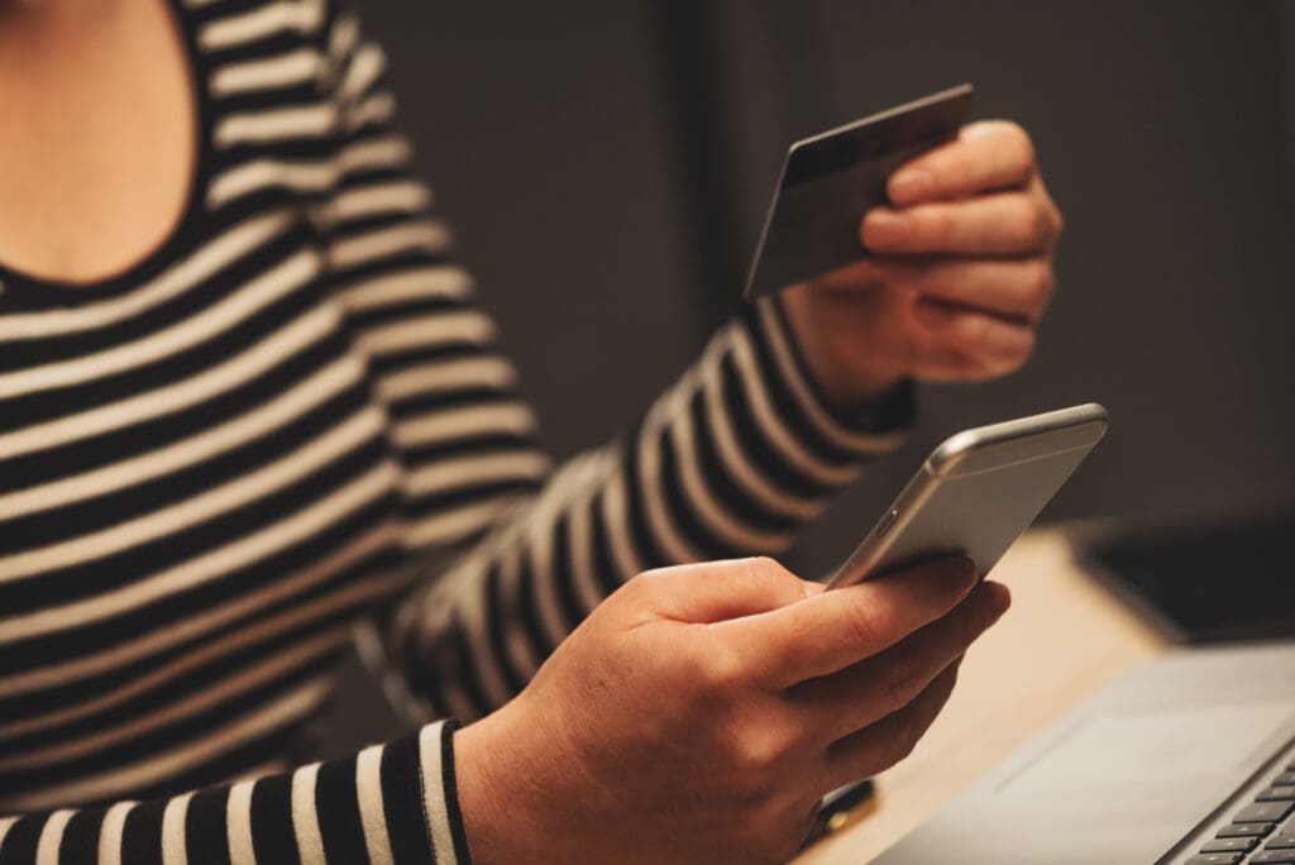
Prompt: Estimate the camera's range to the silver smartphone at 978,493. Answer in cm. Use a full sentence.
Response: From the viewpoint of this photo, the silver smartphone at 978,493 is 59.3 cm away.

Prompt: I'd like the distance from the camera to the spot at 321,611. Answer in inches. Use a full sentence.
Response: From the lens, the spot at 321,611 is about 33.6 in away.

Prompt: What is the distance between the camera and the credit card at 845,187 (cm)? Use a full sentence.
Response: The distance from the camera to the credit card at 845,187 is 75.5 cm.

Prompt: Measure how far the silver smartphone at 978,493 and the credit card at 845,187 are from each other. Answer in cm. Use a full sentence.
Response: distance from the silver smartphone at 978,493 to the credit card at 845,187 is roughly 18.8 cm

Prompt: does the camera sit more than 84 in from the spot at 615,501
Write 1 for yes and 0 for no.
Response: 0

